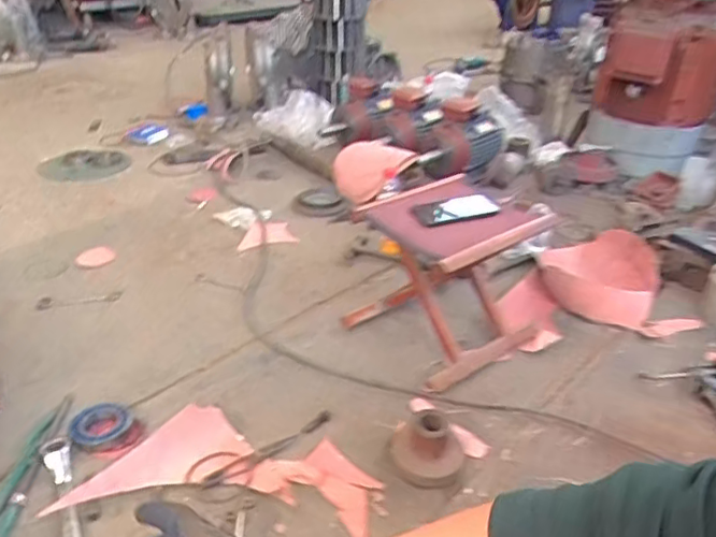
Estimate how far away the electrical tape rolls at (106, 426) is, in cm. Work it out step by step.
Edges: (68, 429), (144, 429)
Actual span ≈ 12.7 cm
Span in the image = 144 - 68 = 76 px
Focal length ≈ 630 px
Depth = focal length · actual span / span in the image = 630 · 12.7 / 76 = 105.3 cm
